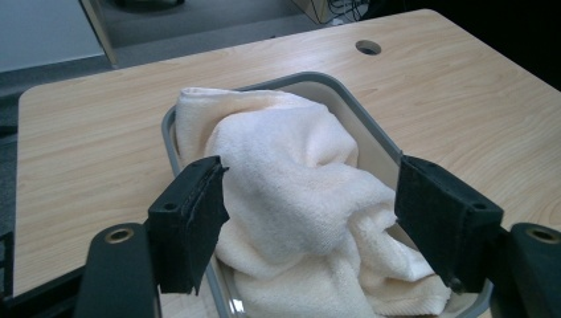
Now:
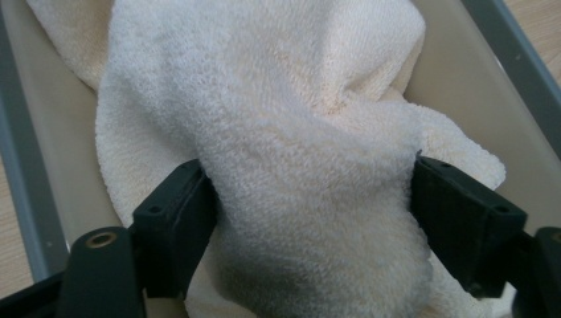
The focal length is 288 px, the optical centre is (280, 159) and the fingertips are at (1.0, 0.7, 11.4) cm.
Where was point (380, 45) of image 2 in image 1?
[332, 148]
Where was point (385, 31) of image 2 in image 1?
[334, 142]
